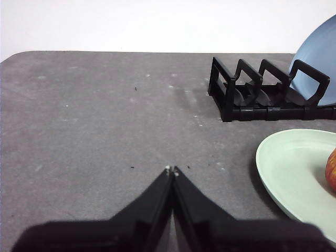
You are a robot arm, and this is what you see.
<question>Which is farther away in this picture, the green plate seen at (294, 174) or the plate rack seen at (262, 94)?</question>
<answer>The plate rack</answer>
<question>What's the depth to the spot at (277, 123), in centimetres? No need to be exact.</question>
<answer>42cm</answer>
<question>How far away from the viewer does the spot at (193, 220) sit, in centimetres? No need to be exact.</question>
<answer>8cm</answer>
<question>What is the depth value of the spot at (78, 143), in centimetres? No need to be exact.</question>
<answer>34cm</answer>
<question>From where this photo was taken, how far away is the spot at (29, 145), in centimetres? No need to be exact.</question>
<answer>33cm</answer>
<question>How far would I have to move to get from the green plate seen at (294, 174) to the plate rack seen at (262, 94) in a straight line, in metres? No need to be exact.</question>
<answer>0.19m</answer>
